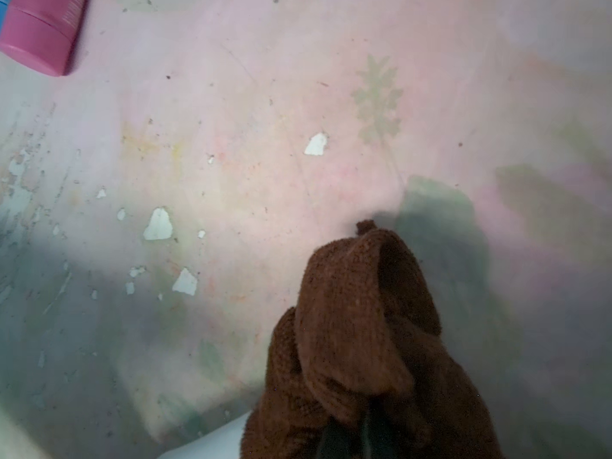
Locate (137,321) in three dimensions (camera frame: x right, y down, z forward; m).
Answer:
(-0.093, 0.049, 0.178)

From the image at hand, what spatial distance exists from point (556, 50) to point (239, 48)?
0.144 m

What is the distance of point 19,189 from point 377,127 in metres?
0.277

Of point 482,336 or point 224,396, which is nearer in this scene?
point 482,336

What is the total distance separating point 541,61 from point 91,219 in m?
0.252

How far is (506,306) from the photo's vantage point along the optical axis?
3.61 inches

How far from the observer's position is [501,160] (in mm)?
97

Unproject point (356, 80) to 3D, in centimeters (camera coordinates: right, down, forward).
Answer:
(2.3, -6.1, 12.8)

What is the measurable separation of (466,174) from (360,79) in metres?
0.061

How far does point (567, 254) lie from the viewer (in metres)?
0.084

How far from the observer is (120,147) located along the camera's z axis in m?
0.201

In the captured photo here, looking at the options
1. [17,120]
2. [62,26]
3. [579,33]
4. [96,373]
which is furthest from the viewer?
[17,120]

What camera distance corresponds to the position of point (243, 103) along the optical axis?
0.158 m

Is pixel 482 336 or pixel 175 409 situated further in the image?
pixel 175 409

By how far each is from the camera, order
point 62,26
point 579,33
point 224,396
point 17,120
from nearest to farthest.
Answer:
1. point 579,33
2. point 224,396
3. point 62,26
4. point 17,120

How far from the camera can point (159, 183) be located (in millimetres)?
181

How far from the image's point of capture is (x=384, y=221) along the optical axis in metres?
0.115

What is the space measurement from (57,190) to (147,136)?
9.1 centimetres

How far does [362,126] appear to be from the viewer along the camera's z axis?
0.124 metres

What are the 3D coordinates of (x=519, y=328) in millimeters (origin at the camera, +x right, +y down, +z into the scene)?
(73, 31, 89)

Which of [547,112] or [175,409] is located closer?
[547,112]

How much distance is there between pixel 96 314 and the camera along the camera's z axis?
0.196 meters

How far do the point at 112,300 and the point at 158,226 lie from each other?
0.175 feet
